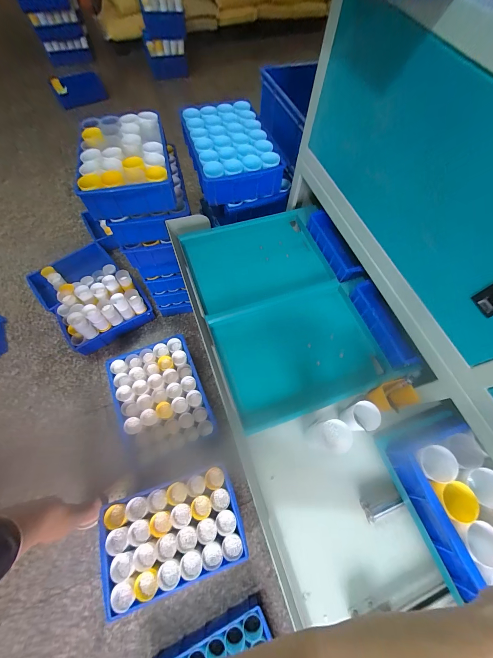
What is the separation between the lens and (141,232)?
85.7 cm

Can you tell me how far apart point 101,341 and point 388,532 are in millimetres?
1269

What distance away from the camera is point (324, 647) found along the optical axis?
213 millimetres

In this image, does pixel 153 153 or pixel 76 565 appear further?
pixel 76 565

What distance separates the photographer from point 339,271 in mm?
743

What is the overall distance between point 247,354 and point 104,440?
2.783ft

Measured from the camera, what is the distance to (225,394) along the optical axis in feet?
2.15

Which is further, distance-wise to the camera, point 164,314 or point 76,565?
point 164,314

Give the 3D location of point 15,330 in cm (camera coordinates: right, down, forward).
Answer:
(-112.0, 0.6, 125.7)

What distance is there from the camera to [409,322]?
628 mm

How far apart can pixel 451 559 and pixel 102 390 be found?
1.26 m

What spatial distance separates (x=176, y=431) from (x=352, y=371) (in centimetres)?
77.3

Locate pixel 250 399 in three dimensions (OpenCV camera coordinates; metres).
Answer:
(0.011, 0.173, 0.637)

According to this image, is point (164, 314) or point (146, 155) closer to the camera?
point (146, 155)

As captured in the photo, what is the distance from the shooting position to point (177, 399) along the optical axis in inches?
41.34

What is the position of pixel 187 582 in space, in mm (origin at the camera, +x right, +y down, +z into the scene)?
(-165, 707, 724)

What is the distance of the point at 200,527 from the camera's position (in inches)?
31.26

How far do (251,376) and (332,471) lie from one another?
0.946 feet

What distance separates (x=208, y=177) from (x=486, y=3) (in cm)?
63.5

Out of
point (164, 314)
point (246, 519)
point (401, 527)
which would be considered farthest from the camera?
point (164, 314)

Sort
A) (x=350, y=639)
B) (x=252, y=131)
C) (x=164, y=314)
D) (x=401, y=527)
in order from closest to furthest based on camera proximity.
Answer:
(x=350, y=639)
(x=401, y=527)
(x=252, y=131)
(x=164, y=314)

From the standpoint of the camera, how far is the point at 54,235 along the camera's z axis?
4.941ft

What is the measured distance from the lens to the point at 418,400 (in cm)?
58.7
